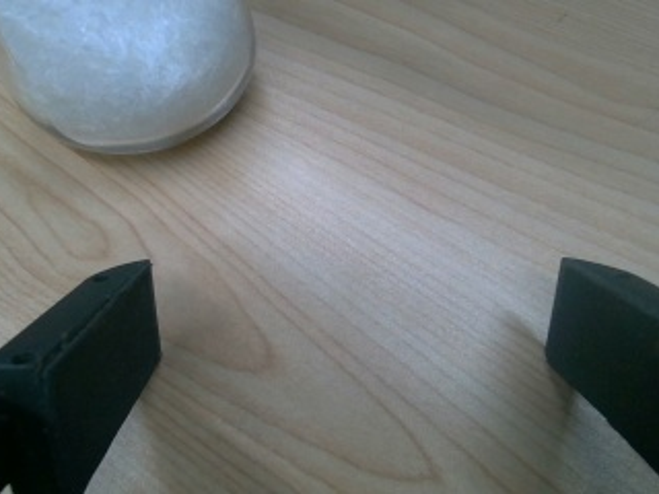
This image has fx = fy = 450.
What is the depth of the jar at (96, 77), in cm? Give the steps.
True size ~ 7.3 cm
Edges: (3, 77), (248, 77)
Apparent size = 248 - 3 = 245 px
Distance = focal length * true size / apparent size = 450 * 7.3 / 245 = 13.4 cm
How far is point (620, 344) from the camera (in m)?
0.08
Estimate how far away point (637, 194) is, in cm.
14.8
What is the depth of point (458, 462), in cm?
10.7
